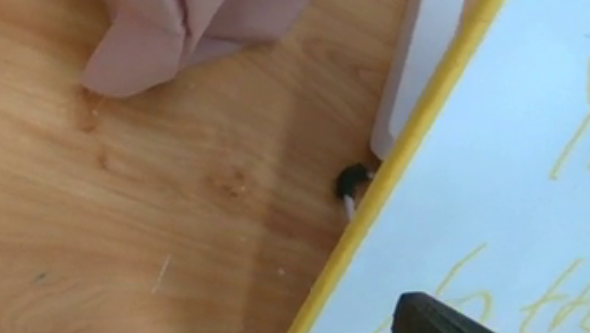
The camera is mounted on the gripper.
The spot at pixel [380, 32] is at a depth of 49.3 centimeters.
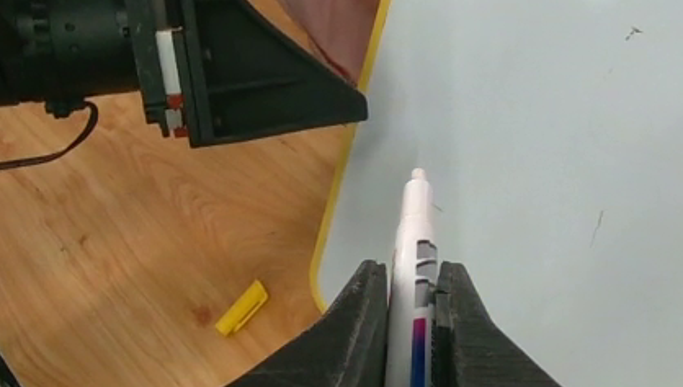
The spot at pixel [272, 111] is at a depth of 32.8 centimeters.
